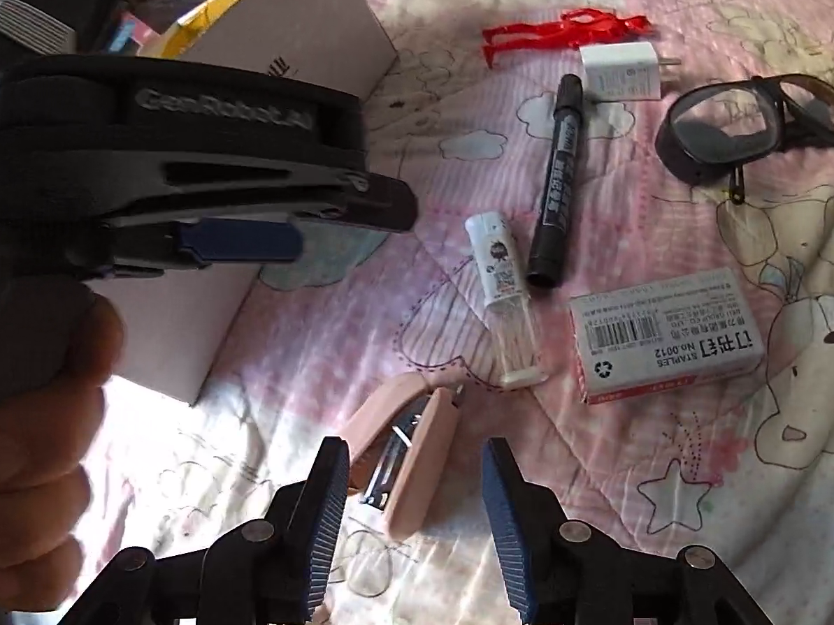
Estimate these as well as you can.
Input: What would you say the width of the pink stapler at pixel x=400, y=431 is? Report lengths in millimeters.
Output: roughly 41 millimeters
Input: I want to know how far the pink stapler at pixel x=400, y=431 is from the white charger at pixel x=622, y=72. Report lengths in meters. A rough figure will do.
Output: roughly 0.21 meters
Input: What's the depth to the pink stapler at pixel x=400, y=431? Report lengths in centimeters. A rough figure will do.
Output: roughly 15 centimeters
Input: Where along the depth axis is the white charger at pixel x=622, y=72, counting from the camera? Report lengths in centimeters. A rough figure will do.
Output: roughly 18 centimeters
